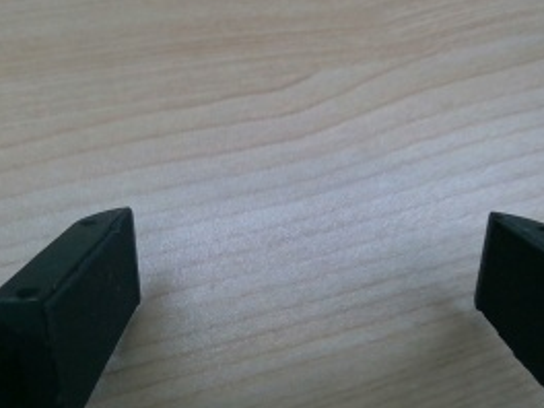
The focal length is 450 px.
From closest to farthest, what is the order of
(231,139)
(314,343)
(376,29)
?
(314,343), (231,139), (376,29)

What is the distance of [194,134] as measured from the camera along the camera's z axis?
0.423ft

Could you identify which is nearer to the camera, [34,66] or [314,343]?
[314,343]

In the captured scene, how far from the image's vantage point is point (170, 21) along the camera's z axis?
14.9cm

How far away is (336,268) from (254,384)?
0.034 meters

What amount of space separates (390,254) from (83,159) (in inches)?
3.44

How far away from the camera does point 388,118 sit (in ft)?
0.438

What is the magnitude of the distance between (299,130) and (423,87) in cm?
4.2

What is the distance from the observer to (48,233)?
0.114 meters

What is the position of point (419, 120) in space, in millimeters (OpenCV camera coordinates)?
(44, -25, 133)

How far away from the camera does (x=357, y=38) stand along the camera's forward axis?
0.148 m

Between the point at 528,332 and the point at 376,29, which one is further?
the point at 376,29

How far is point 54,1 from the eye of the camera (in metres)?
0.152

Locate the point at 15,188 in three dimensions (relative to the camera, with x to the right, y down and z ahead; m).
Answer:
(-0.070, -0.004, 0.120)

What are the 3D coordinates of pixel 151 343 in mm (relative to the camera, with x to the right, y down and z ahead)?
(-28, 32, 103)

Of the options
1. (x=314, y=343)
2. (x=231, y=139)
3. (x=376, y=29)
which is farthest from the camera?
(x=376, y=29)

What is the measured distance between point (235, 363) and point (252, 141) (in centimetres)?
6.1

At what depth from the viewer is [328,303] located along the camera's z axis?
0.108m

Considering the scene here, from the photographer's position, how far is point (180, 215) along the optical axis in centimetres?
11.8

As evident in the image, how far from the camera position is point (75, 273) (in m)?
0.068

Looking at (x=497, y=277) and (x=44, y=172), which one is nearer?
(x=497, y=277)

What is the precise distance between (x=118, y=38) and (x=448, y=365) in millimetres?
135

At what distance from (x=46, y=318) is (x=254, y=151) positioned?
0.078 metres
